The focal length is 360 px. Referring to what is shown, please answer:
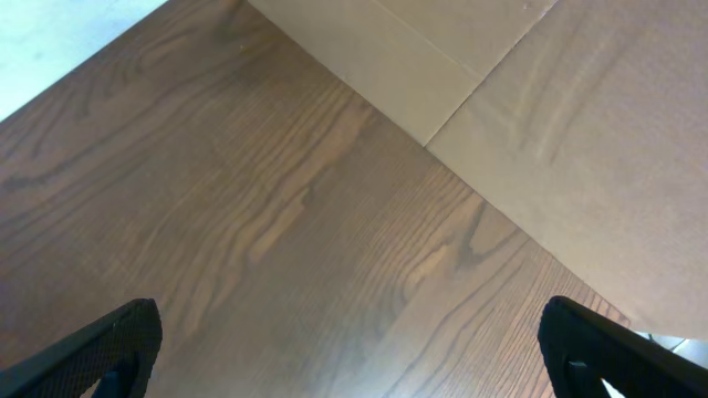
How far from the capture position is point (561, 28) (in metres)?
0.26

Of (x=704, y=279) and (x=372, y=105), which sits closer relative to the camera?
(x=704, y=279)

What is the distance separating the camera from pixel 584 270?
0.48 meters

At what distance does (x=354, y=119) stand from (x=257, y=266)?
24.2 centimetres

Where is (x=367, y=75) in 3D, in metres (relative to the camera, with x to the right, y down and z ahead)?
(0.023, -0.162, 0.476)

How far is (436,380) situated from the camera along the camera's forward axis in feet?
1.46

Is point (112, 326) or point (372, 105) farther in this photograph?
point (372, 105)

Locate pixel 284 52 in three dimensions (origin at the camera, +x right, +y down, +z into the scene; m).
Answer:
(-0.097, -0.213, 0.526)

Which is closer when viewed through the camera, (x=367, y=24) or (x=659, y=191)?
(x=659, y=191)

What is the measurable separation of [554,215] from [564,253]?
0.09 meters

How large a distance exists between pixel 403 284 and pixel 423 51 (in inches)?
11.10

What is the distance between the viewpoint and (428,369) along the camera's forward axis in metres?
0.45

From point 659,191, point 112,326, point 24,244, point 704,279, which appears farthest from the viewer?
point 24,244

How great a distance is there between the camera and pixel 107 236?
431mm

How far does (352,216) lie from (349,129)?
0.12 m

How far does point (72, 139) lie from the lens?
0.45 m

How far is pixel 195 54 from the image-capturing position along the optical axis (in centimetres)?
50.5

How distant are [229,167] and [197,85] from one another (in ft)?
0.42

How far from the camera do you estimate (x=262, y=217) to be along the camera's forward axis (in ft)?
1.52

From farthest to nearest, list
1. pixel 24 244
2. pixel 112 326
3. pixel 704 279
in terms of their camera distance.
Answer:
1. pixel 24 244
2. pixel 704 279
3. pixel 112 326

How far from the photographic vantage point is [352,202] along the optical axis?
48.4 centimetres

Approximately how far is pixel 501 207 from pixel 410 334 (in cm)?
21.3

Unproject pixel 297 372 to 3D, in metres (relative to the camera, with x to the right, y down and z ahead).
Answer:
(-0.064, 0.207, 0.424)
